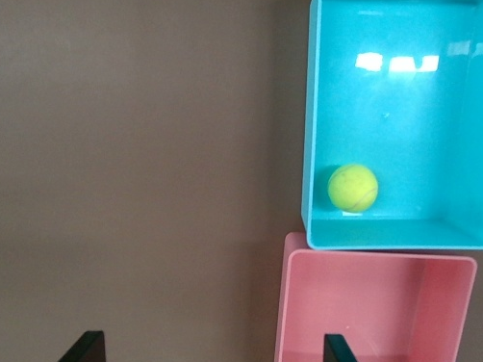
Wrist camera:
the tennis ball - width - 6.3cm
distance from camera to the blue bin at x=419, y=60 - 50.1cm
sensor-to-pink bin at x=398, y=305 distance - 58.8cm
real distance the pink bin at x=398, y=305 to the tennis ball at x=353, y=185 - 23.7cm
